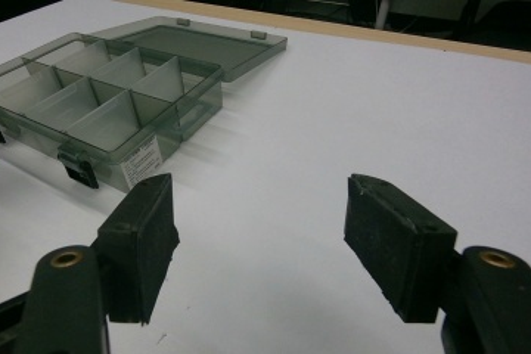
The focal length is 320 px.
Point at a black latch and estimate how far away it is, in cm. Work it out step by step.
Location: (78, 168)
Edge pixels: (63, 151), (95, 187)
Size in pixels = sqrt((95 - 63)**2 + (187 - 151)**2) = 48 px
True size ~ 3.2 cm
Depth = focal length * true size / size in pixels = 320 * 3.2 / 48 = 21.3 cm
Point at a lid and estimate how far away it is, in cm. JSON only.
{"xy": [235, 47], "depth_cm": 38.5}
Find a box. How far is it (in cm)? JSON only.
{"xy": [136, 89], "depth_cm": 26.0}
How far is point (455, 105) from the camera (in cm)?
28.2
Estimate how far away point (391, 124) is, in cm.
26.9
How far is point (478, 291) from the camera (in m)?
0.060
